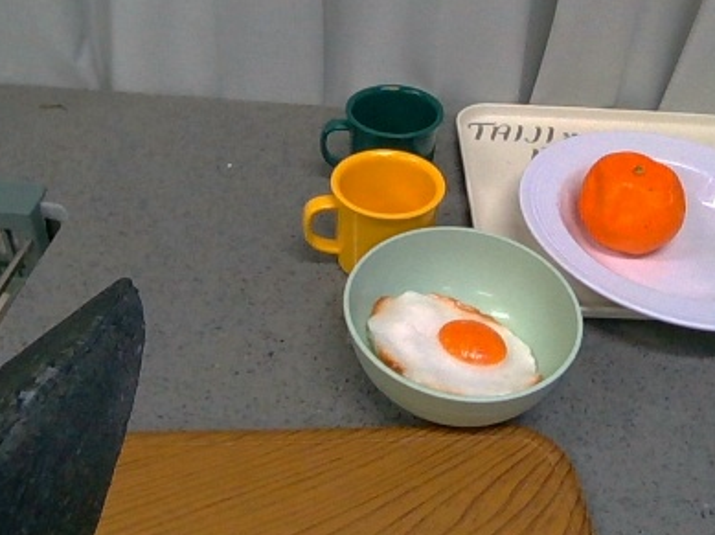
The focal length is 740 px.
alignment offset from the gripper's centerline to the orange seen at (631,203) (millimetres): right by 169 and down by 208
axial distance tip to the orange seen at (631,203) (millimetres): 354
